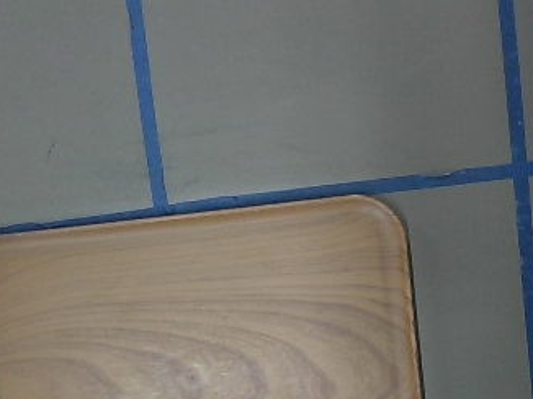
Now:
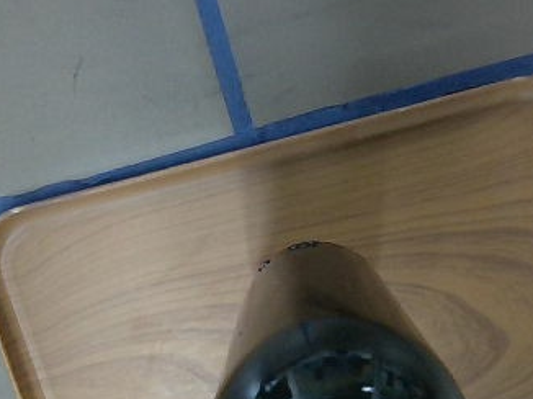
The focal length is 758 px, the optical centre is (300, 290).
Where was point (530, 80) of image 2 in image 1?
[365, 198]
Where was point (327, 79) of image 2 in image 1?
[224, 177]
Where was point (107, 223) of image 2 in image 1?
[53, 256]
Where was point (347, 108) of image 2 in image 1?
[235, 200]
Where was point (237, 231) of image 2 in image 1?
[145, 276]
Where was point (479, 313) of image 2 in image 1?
[316, 365]
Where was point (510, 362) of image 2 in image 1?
out of view
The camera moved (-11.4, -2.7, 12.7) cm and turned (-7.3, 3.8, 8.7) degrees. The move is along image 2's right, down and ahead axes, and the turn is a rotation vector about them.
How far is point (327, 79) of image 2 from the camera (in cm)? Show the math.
Same point in image 1: (224, 177)
Lens distortion: small
With the camera's turn undone = (224, 177) rotated by (7.3, -3.8, -8.7) degrees = (146, 92)
Disparity in x = 146 - 327 = -181 px
Pixels from centre = 146 - 300 = -154 px
Depth = (focal length × move right - pixels from centre × move ahead) / disparity = (758 × (-11.4) - (-154) × 12.7) / (-181) = (-8641.2 - (-1955.8)) / (-181) = -6685.4 / (-181) = 36.9 cm
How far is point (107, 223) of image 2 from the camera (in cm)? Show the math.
Same point in image 1: (53, 256)
Lens distortion: small
With the camera's turn undone = (53, 256) rotated by (7.3, -3.8, -8.7) degrees = (-17, 200)
Disparity in x = -17 - 107 = -124 px
Pixels from centre = -17 - 300 = -317 px
Depth = (focal length × move right - pixels from centre × move ahead) / disparity = (758 × (-11.4) - (-317) × 12.7) / (-124) = (-8641.2 - (-4025.9)) / (-124) = -4615.3 / (-124) = 37.2 cm
